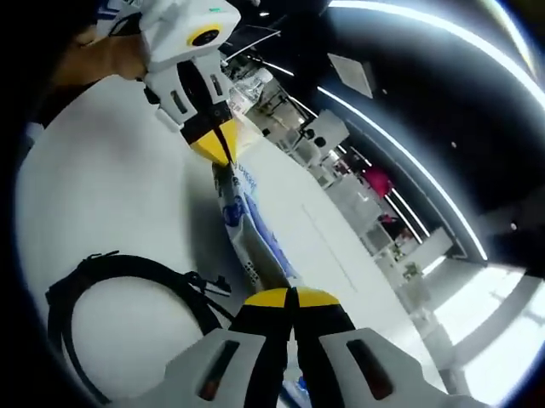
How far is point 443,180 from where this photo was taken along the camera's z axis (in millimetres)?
2756

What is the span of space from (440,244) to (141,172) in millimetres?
6347

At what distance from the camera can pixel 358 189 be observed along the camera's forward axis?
1449 mm

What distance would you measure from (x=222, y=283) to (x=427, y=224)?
6120 millimetres

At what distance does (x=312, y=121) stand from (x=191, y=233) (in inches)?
205.59

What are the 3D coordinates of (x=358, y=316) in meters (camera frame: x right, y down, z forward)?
(0.139, 0.221, 0.299)

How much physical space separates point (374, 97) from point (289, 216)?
382.5 centimetres

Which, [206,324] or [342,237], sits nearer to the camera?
[206,324]

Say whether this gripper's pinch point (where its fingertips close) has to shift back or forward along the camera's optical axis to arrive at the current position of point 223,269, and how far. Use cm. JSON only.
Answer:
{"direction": "forward", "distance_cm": 3.1}

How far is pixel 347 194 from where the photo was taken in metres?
1.458

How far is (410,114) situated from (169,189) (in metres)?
3.578

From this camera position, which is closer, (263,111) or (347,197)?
(347,197)

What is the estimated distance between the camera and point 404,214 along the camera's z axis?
470.4 cm

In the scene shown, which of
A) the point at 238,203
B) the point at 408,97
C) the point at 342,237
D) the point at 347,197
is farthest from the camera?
the point at 408,97

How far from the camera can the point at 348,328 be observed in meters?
0.064

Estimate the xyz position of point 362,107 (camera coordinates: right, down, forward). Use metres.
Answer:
(1.763, -2.441, 3.681)

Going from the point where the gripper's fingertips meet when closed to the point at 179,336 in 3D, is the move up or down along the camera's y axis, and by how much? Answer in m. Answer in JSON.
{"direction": "down", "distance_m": 0.031}

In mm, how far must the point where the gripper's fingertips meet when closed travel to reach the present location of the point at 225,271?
79

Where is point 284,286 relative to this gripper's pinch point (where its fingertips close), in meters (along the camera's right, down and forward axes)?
(-0.015, 0.000, -0.010)

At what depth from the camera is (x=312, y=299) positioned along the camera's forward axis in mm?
91

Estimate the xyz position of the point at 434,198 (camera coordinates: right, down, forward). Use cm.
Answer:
(391.4, -24.3, 375.1)

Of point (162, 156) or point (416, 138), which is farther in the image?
point (416, 138)

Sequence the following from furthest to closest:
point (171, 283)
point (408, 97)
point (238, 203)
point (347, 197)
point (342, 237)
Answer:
point (408, 97) → point (347, 197) → point (342, 237) → point (238, 203) → point (171, 283)

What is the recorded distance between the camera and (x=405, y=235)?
15.375 ft

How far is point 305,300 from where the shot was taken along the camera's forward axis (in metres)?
0.090

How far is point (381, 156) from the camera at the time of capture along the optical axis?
467.6 cm

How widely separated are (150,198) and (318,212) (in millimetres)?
525
